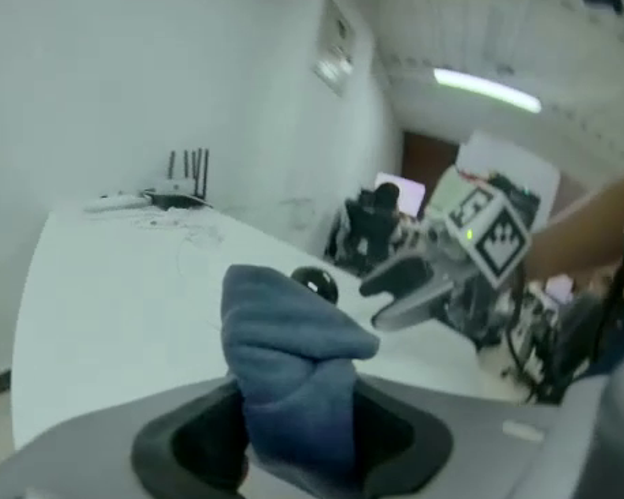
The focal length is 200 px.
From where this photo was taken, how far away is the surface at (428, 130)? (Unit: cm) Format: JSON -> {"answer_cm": 353.0}
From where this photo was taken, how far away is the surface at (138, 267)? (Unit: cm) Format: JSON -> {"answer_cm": 29.1}
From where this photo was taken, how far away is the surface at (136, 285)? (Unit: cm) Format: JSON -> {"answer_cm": 25.0}
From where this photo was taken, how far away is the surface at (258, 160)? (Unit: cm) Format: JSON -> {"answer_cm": 121.3}
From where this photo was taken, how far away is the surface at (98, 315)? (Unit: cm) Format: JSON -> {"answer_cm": 17.2}
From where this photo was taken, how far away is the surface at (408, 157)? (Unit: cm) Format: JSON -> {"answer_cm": 398.7}
